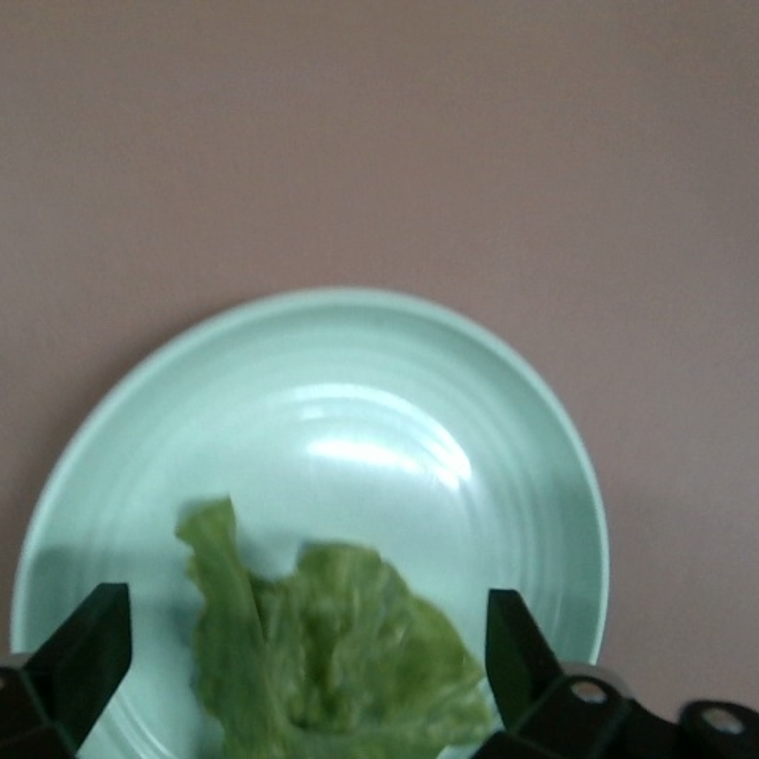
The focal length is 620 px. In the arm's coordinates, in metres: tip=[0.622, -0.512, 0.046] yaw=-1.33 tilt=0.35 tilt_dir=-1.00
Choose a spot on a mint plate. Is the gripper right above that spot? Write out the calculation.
Mint plate: pixel (343, 411)
Where the gripper would land: (283, 586)
Gap right in the image ~ 0.023 m
Gap up in the image ~ 0.054 m
Image right, in the arm's axes = (cos(yaw), sin(yaw)) = (cos(-1.33), sin(-1.33)) = (0.238, -0.971)
Image up, in the arm's axes = (-sin(yaw), cos(yaw)) = (0.971, 0.238)
Move = gap right * image right + gap up * image up = 0.023 * (0.238, -0.971) + 0.054 * (0.971, 0.238) = (0.058, -0.009) m
Goal = tip + move = (0.622, -0.512) + (0.058, -0.009) = (0.680, -0.521) m
Length of the move = sqrt(0.058**2 + (-0.009)**2) = 0.059 m
Lined up (within 0.02 m)? 0.059 >= 0.02, so no
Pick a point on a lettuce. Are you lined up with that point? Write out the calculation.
Lettuce: pixel (329, 664)
Where the gripper would land: (283, 586)
Gap right in the image ~ 0.012 m
Gap up in the image ~ -0.023 m
Image right, in the arm's axes = (cos(yaw), sin(yaw)) = (cos(-1.33), sin(-1.33)) = (0.238, -0.971)
Image up, in the arm's axes = (-sin(yaw), cos(yaw)) = (0.971, 0.238)
Move = gap right * image right + gap up * image up = 0.012 * (0.238, -0.971) + (-0.023) * (0.971, 0.238) = (-0.019, -0.017) m
Goal = tip + move = (0.622, -0.512) + (-0.019, -0.017) = (0.603, -0.529) m
Length of the move = sqrt((-0.019)**2 + (-0.017)**2) = 0.025 m
Lined up (within 0.02 m)? 0.025 >= 0.02, so no
